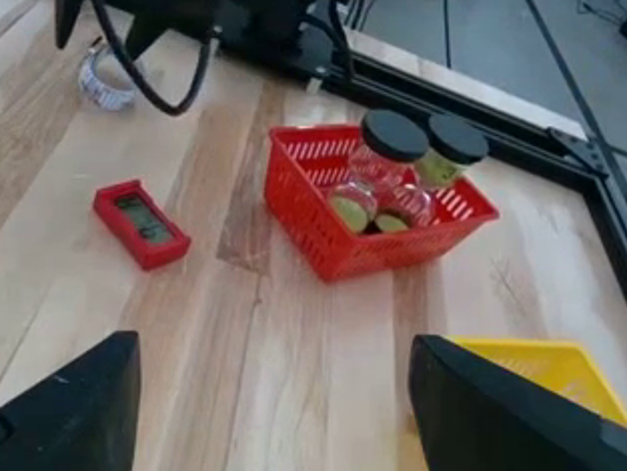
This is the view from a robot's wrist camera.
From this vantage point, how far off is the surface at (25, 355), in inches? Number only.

12.6

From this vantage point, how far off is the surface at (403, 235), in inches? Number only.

17.8

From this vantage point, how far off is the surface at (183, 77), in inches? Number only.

22.8

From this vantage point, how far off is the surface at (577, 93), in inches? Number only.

150.8

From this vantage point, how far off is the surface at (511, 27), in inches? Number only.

168.5

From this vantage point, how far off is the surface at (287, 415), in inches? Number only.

14.4

